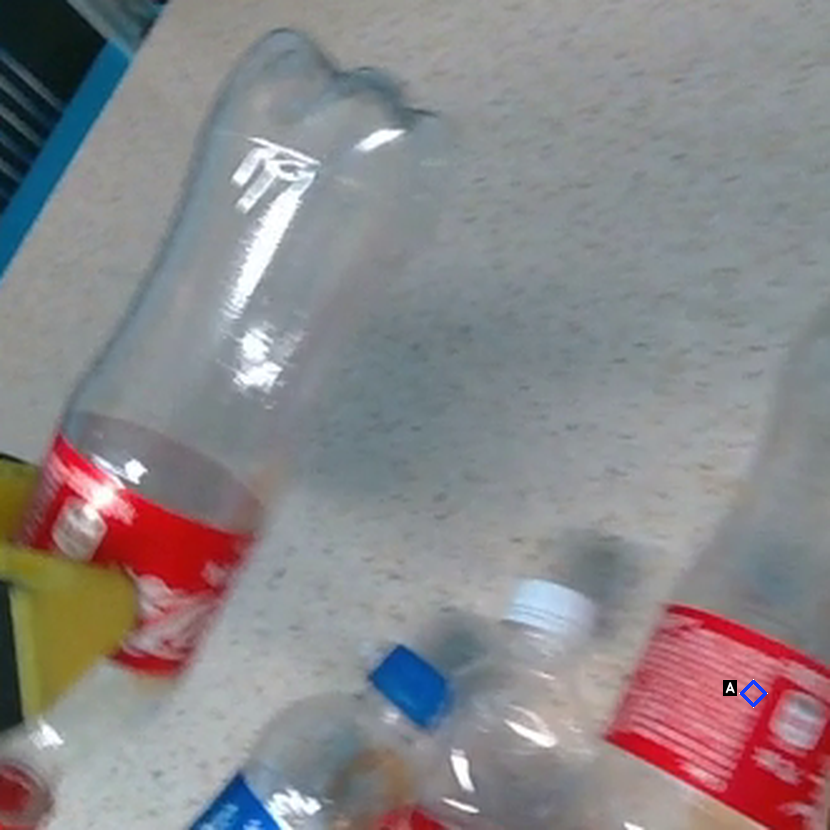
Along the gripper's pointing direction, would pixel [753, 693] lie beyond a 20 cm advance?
no

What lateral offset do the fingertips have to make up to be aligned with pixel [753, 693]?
11 cm to the right

